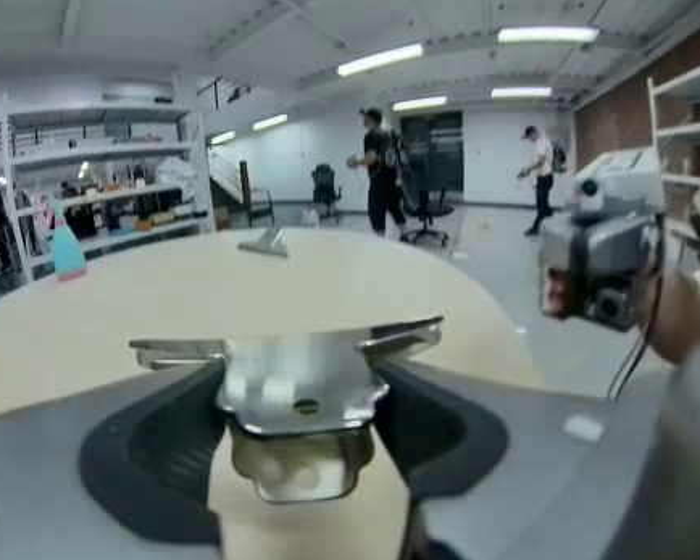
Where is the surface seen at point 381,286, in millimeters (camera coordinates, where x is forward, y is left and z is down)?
(417, -53, 11)

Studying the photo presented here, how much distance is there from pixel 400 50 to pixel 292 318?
369.7 centimetres

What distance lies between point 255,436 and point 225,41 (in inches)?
154.89

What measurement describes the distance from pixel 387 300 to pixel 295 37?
3776 mm

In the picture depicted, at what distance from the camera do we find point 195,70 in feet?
6.925

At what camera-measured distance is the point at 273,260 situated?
1.757 feet

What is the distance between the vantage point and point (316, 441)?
3.56 inches

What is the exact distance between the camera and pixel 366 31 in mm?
2348

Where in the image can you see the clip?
[292,375]

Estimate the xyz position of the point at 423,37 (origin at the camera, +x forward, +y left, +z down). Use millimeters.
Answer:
(2613, -1329, -3450)

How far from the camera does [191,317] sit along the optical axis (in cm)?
31.6

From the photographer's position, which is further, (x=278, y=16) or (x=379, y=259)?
(x=278, y=16)

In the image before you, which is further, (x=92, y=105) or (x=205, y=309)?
(x=92, y=105)

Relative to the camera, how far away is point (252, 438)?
0.083m

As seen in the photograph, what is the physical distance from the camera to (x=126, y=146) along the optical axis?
1.470 meters

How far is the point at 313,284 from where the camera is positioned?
425 millimetres

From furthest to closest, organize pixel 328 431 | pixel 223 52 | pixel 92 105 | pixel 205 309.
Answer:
1. pixel 223 52
2. pixel 92 105
3. pixel 205 309
4. pixel 328 431

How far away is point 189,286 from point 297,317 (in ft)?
0.817
